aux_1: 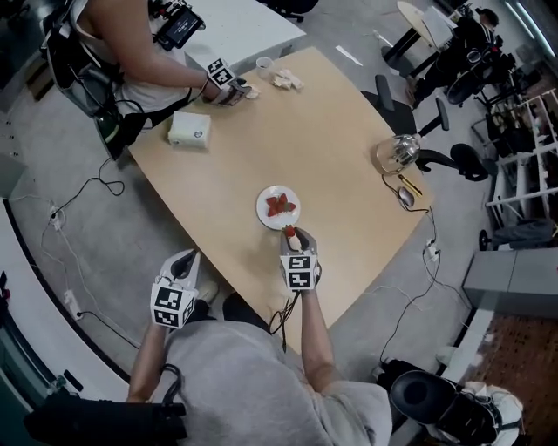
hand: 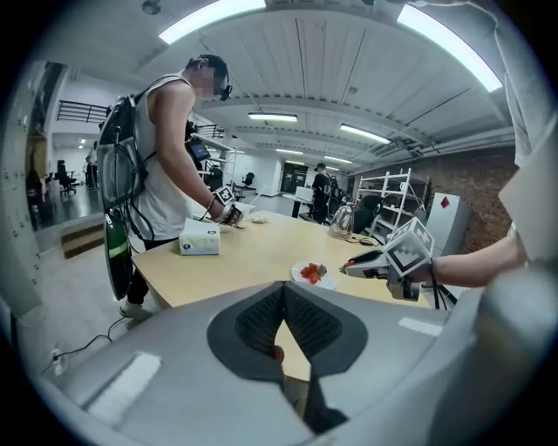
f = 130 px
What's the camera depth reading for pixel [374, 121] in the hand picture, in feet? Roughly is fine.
6 ft

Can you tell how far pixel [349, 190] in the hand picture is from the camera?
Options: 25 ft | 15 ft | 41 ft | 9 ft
15 ft

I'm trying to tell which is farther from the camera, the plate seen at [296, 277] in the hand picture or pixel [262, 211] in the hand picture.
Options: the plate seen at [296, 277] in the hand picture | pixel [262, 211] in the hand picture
pixel [262, 211] in the hand picture

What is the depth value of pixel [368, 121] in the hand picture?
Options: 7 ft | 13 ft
7 ft

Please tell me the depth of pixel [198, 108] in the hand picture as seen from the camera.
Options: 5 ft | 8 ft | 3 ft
8 ft

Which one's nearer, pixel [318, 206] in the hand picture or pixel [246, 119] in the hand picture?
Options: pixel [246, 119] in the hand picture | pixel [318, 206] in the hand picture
pixel [318, 206] in the hand picture

